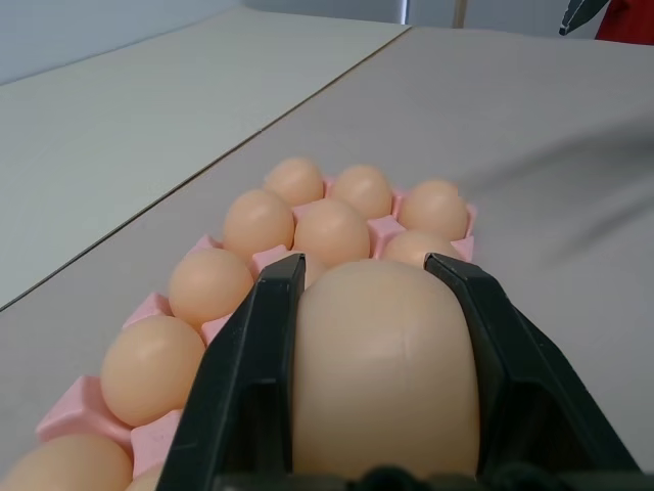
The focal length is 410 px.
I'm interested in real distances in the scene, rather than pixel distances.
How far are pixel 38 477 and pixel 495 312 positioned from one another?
0.424 feet

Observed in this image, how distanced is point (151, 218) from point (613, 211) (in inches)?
12.32

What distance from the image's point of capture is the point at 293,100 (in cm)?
43.3

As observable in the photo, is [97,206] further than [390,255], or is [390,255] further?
[97,206]

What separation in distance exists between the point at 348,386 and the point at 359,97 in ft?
1.374

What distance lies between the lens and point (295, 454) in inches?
2.51

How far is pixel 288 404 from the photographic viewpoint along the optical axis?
61 millimetres

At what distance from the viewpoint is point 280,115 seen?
15.99 inches

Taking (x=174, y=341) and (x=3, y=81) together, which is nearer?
(x=174, y=341)

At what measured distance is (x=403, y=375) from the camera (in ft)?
0.215

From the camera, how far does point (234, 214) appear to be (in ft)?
0.679

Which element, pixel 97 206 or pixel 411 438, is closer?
pixel 411 438

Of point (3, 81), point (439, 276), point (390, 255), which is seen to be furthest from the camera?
point (3, 81)

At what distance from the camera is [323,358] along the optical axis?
0.223ft

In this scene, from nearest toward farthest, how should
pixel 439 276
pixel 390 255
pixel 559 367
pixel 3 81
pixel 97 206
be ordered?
1. pixel 559 367
2. pixel 439 276
3. pixel 390 255
4. pixel 97 206
5. pixel 3 81

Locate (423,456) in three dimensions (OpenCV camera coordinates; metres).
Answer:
(0.015, 0.033, 0.063)

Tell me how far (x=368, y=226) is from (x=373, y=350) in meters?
0.152

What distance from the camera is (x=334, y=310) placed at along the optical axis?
7.4cm

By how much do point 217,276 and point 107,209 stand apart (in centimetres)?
16.7

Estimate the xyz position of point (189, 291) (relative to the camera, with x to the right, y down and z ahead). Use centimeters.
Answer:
(-5.7, 1.8, 16.5)

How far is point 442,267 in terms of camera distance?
0.089 meters

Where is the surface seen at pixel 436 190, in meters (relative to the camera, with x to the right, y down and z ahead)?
(0.061, -0.032, 0.223)

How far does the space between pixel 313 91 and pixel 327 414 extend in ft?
1.439
